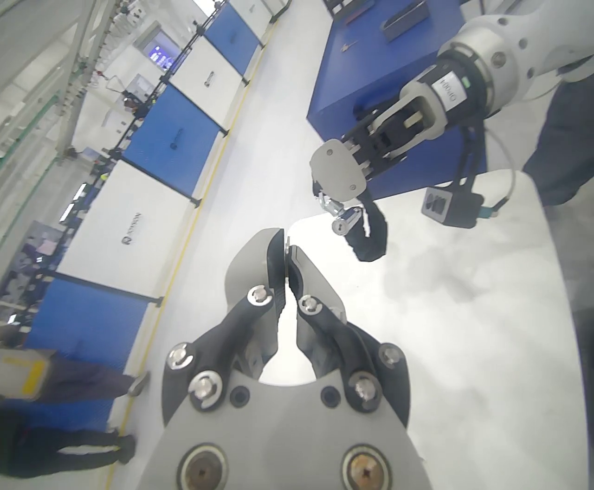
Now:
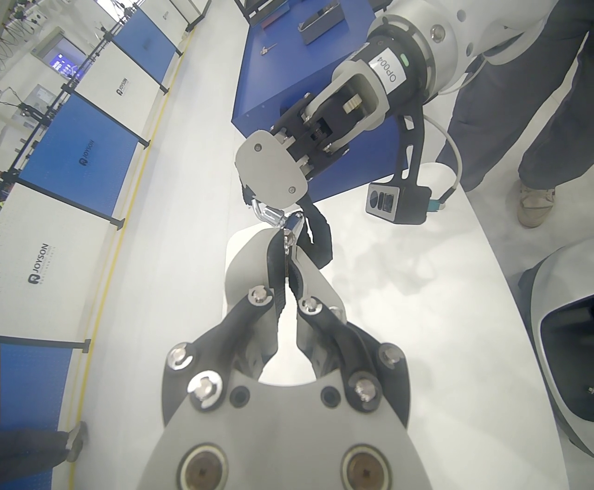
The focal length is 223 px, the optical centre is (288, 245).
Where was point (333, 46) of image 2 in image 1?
[415, 44]
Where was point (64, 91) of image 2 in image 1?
[161, 82]
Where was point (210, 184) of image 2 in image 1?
[278, 174]
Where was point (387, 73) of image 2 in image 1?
[448, 94]
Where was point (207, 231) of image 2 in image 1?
[269, 217]
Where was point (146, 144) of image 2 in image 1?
[226, 132]
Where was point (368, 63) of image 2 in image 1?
[431, 85]
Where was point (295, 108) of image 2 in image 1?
[363, 122]
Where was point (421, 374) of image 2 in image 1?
[458, 380]
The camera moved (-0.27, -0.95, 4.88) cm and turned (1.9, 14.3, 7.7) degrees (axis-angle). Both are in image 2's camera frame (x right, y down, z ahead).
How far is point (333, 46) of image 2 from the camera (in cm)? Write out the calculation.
In image 1: (415, 44)
Lens distortion: too large to triangulate
Depth ≈ 51.3 cm
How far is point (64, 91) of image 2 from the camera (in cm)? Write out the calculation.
In image 1: (161, 82)
Lens distortion: too large to triangulate
Depth ≈ 251.9 cm
